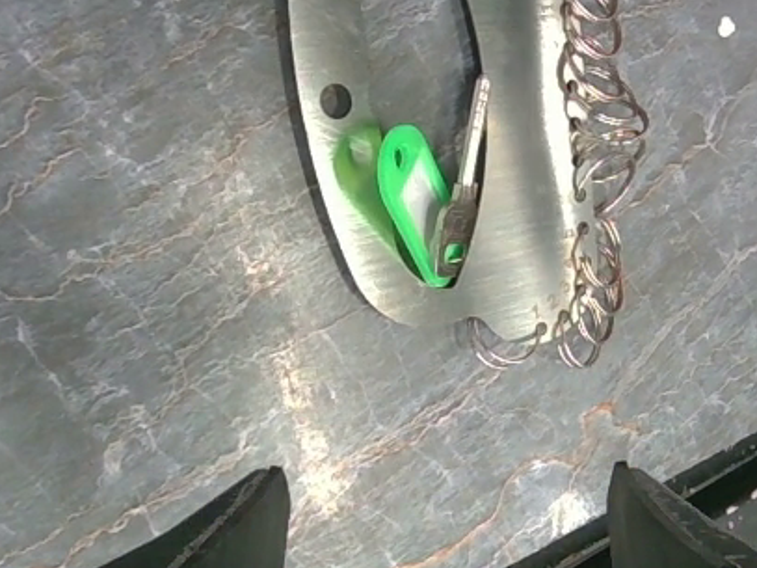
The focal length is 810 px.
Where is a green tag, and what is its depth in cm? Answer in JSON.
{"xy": [413, 192], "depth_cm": 20.0}
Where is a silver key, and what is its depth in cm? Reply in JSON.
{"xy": [458, 216], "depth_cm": 21.6}
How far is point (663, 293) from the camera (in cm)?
27.2
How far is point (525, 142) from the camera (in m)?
0.23
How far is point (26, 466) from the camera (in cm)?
18.3
